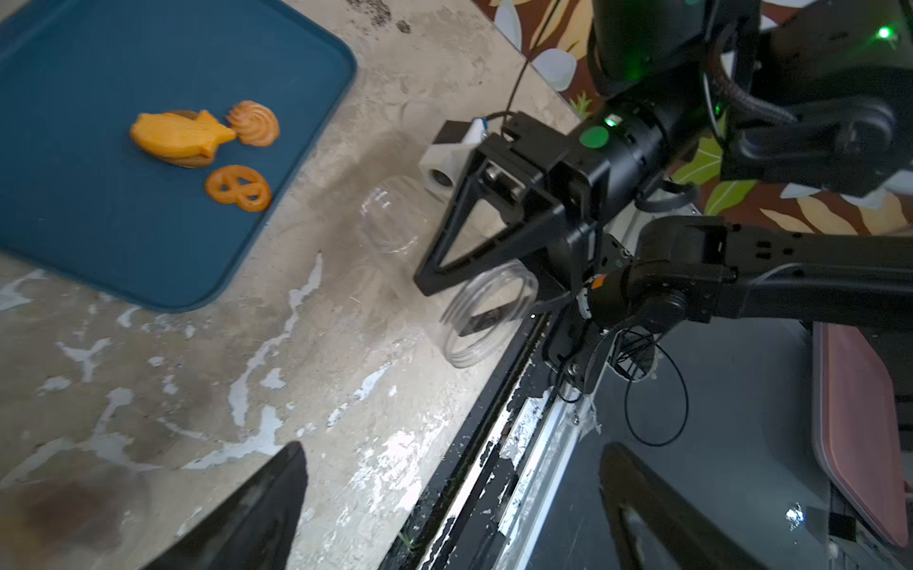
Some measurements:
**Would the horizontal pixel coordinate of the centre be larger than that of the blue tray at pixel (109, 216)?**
yes

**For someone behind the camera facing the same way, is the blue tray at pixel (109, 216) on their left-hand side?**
yes

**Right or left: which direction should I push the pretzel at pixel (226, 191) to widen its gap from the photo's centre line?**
left

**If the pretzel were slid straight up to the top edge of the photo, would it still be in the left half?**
yes

